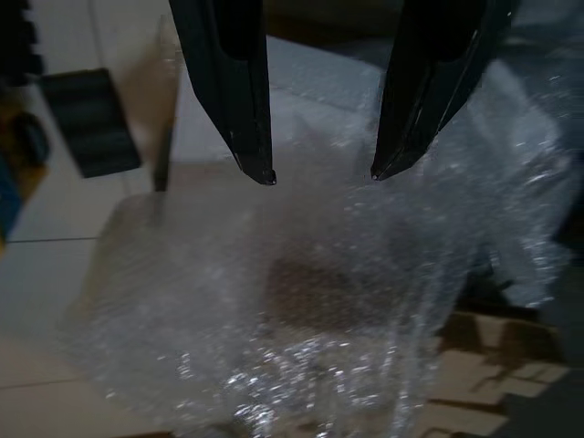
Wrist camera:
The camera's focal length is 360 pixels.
the spot at pixel (235, 103) depth value	7.4cm.
3D dist the spot at pixel (256, 81) to the spot at pixel (235, 103)	0.6cm.
the spot at pixel (71, 171) distance from lens	85.2cm.
depth reading for the spot at pixel (256, 81)	7.1cm.
the spot at pixel (224, 127) or the spot at pixel (59, 171) farther away	The spot at pixel (59, 171).
